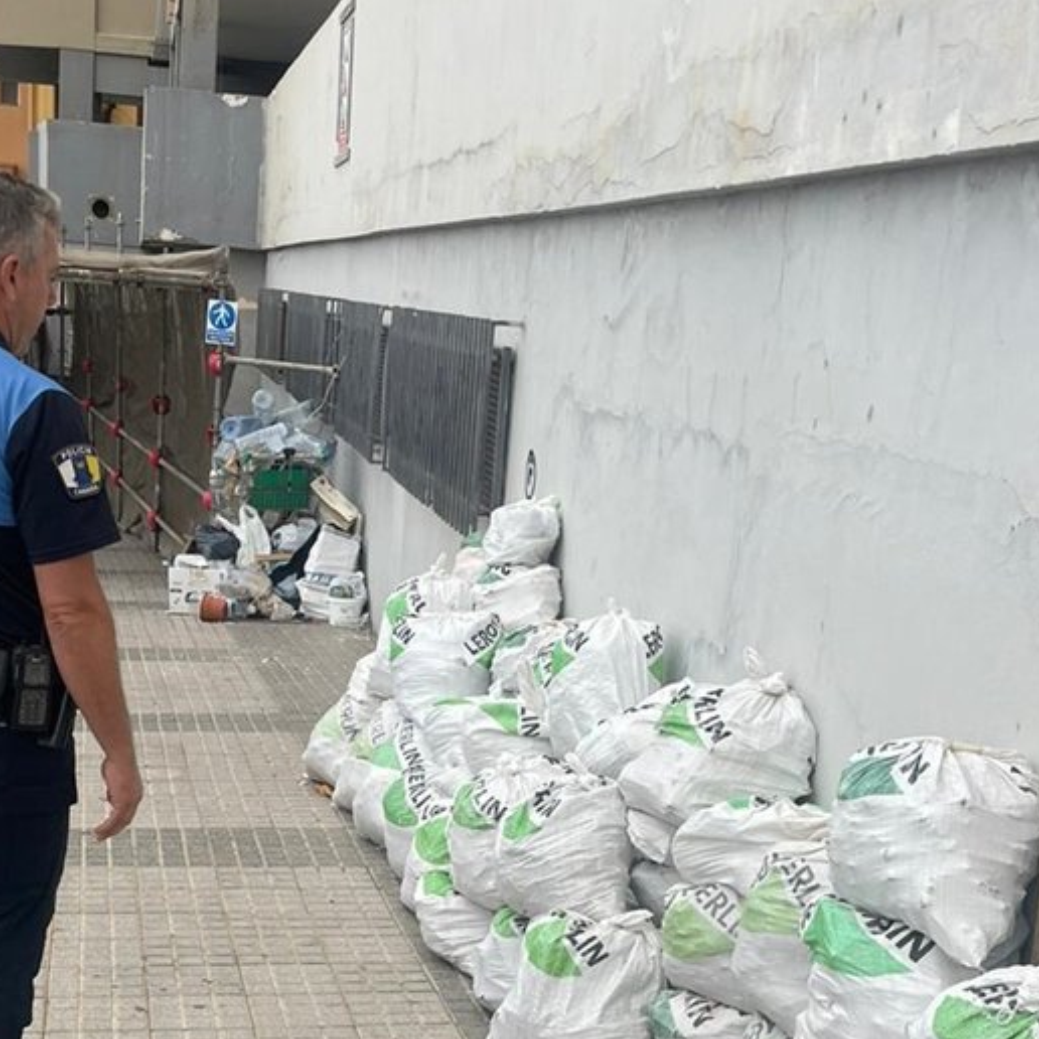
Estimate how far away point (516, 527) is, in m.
6.08
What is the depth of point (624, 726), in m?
4.32
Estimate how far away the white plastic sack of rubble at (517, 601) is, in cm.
598.0
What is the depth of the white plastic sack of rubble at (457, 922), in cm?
466.0
